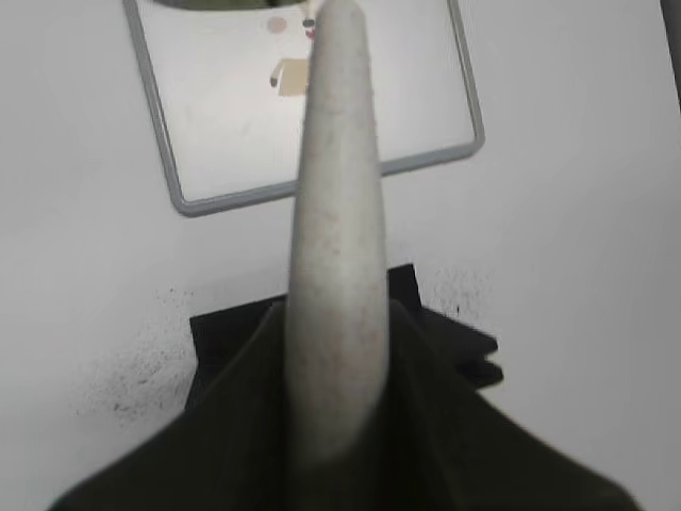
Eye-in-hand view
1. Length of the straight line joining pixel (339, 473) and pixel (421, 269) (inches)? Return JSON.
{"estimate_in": 11.7}
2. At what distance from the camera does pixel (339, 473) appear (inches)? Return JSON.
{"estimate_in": 3.2}
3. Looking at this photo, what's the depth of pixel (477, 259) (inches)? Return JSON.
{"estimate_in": 15.0}
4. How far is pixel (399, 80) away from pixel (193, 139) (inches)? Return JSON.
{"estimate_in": 5.7}
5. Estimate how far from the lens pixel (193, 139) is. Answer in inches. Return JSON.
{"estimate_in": 13.4}
